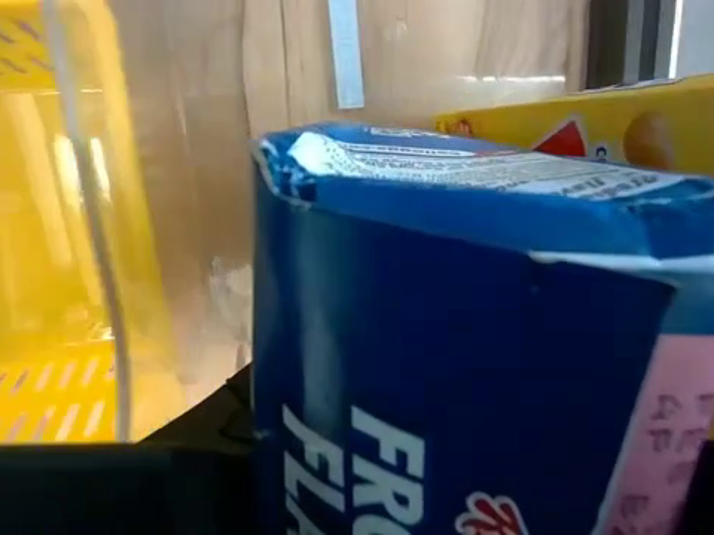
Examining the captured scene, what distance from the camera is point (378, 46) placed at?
0.17 m

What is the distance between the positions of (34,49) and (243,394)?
129 mm

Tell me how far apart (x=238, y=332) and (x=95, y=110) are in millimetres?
86

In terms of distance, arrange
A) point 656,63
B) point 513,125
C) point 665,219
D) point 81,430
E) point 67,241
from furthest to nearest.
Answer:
point 656,63 → point 67,241 → point 81,430 → point 513,125 → point 665,219

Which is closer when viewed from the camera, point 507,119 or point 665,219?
point 665,219

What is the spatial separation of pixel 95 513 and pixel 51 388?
0.13 metres

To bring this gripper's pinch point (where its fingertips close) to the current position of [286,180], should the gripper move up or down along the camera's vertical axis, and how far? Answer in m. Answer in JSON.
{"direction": "up", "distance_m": 0.027}

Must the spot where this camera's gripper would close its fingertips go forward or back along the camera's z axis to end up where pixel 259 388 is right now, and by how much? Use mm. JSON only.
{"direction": "back", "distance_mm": 50}

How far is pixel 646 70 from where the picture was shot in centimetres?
17.6

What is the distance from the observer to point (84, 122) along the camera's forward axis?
143mm

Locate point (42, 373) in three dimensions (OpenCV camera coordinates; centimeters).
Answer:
(-10.0, 3.4, 15.1)

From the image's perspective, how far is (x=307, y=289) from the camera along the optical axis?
0.05 metres

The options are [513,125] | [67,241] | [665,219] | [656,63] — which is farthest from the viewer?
[656,63]

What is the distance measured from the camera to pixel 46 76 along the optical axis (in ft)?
0.46

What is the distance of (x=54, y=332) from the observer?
16.0 cm

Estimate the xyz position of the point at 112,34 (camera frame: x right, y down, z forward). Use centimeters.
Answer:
(-7.5, -7.1, 14.5)

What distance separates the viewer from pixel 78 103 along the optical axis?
142 millimetres

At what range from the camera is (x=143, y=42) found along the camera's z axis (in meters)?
0.15

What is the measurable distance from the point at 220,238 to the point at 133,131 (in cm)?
4.4

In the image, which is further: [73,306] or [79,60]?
[73,306]

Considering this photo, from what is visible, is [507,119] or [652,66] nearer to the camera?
[507,119]

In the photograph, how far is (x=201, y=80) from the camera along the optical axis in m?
0.15

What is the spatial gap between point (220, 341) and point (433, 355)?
0.14 m

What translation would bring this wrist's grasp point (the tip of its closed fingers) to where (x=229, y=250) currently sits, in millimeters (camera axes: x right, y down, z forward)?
(-54, -24, 61)

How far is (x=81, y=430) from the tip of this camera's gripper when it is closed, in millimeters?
90

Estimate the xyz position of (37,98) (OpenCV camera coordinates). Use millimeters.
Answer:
(-95, -51, 142)

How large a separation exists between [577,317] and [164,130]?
0.489ft
